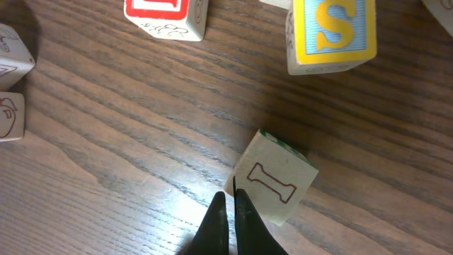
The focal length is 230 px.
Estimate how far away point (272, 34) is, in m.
0.122
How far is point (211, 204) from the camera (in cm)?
8.1
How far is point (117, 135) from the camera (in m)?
0.139
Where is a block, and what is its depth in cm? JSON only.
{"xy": [274, 172], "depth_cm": 9.7}
